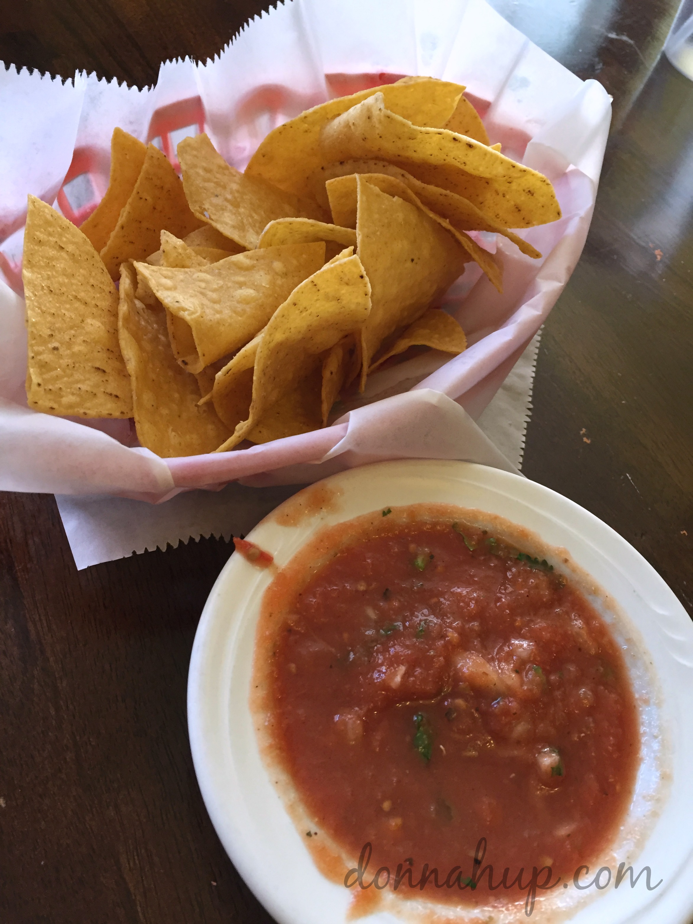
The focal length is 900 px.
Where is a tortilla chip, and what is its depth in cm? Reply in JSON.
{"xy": [442, 164], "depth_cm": 29.3}
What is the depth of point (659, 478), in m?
0.303
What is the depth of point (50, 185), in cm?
31.3
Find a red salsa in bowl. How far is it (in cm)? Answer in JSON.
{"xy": [446, 708], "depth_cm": 24.7}
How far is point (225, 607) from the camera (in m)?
0.249
